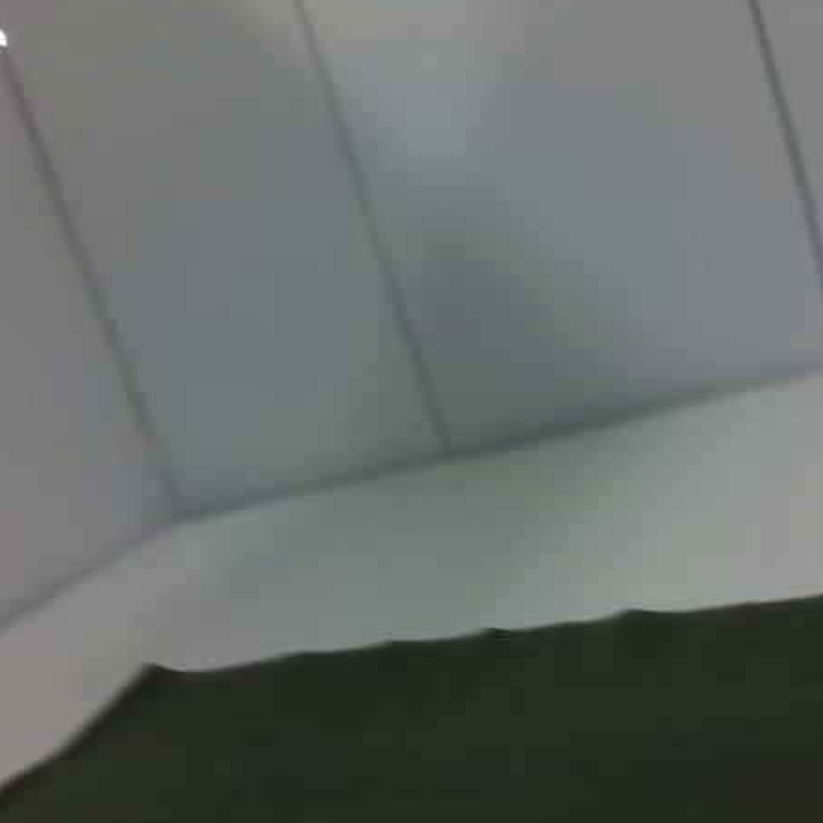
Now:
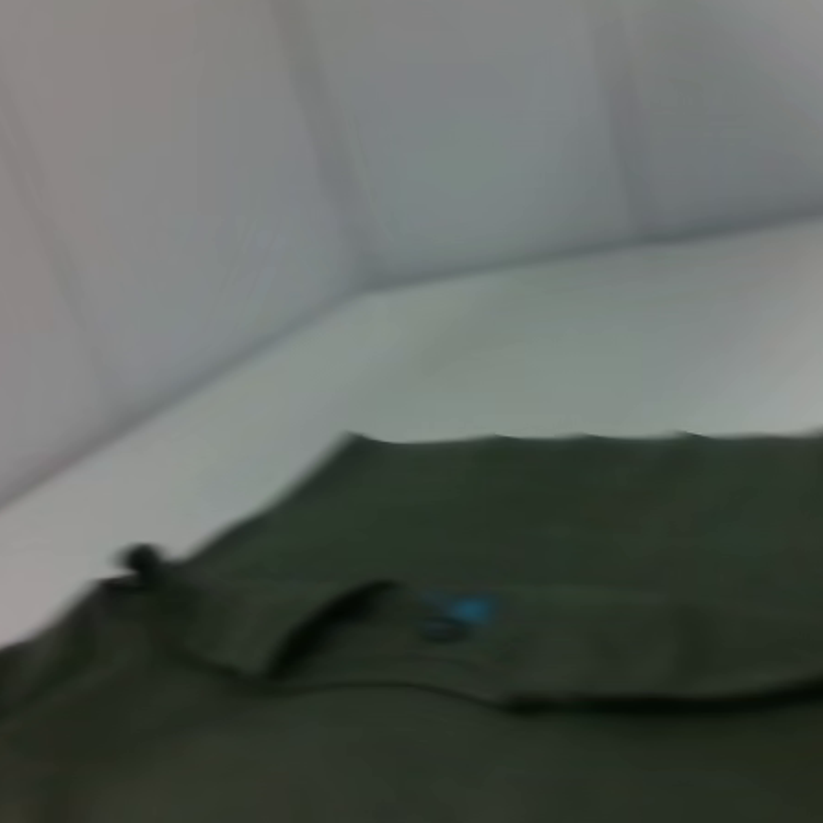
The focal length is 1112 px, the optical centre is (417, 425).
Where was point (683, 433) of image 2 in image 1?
[490, 630]
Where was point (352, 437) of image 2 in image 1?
[150, 669]
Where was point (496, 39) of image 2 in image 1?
[285, 274]
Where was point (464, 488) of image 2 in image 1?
[269, 709]
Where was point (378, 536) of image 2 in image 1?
[175, 771]
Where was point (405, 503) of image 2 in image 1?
[206, 732]
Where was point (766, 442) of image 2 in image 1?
[570, 631]
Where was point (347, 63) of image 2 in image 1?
[139, 301]
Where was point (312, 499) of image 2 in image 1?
[102, 741]
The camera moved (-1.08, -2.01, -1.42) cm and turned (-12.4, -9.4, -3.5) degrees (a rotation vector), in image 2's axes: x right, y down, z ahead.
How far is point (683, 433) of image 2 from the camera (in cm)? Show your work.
Same point in image 1: (490, 630)
Lens distortion: small
Without the rotation = (490, 630) rotated by (12.4, 9.4, 3.5) degrees = (669, 398)
Parallax in y = 398 - 433 = -35 px
Pixels from centre = 398 - 425 = -27 px
Depth = (focal length * move down - pixels from centre * move ahead) / parallax = (1112 * (-2.01) - (-27) * (-1.42)) / (-35) = (-2235.12 - 38.34) / (-35) = -2273.46 / (-35) = 65.0 cm
